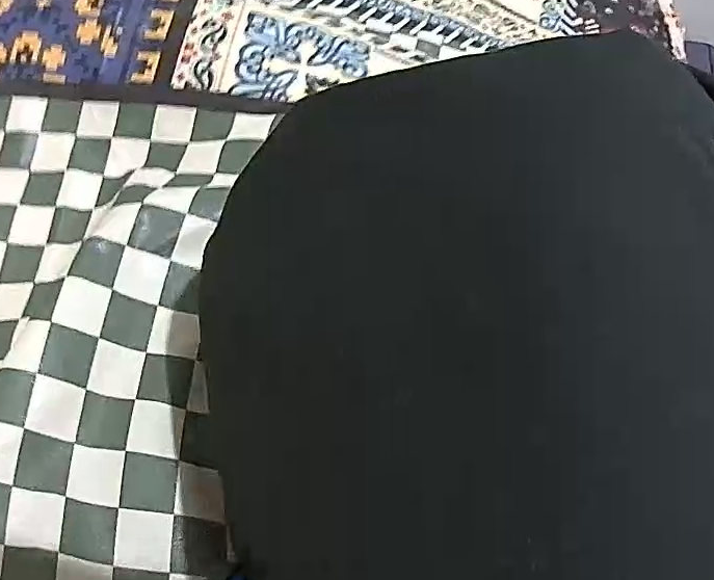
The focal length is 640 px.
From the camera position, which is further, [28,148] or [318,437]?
[28,148]

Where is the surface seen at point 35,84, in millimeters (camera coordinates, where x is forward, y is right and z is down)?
(207, -122, -79)

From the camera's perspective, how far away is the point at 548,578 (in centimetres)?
8.3

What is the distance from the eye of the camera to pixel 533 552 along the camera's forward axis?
0.085 meters

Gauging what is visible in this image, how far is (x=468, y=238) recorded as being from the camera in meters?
0.107

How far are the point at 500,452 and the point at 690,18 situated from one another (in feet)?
5.206

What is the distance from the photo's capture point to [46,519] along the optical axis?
13.1cm

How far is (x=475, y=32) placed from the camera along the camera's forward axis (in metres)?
0.358

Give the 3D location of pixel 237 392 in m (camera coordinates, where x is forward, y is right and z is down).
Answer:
(0.123, -0.024, 0.019)

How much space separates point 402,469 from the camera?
0.098 m

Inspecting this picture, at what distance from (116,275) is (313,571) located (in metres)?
0.106

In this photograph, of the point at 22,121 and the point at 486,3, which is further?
the point at 486,3

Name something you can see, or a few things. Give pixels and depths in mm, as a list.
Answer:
- jacket (492, 394): 96 mm

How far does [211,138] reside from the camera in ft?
0.700

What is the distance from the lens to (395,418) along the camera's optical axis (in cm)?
10.1

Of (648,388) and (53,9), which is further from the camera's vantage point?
(53,9)

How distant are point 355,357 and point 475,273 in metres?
0.024

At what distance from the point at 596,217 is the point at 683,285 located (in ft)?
0.062
